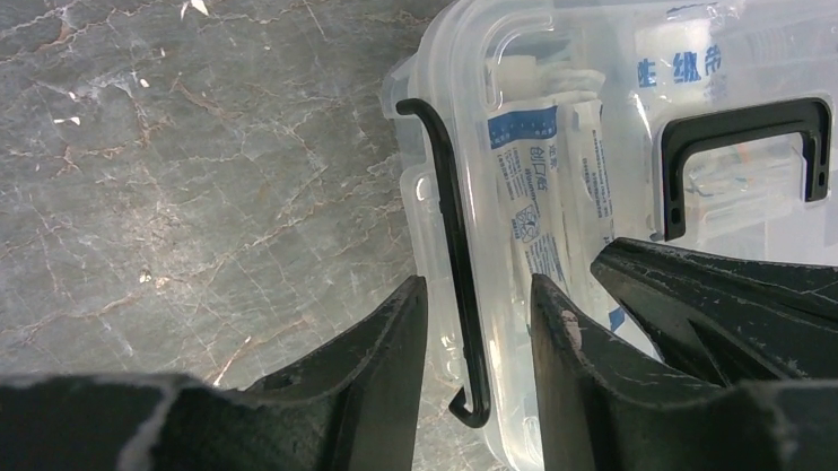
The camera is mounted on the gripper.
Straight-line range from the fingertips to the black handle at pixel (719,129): 4 inches.
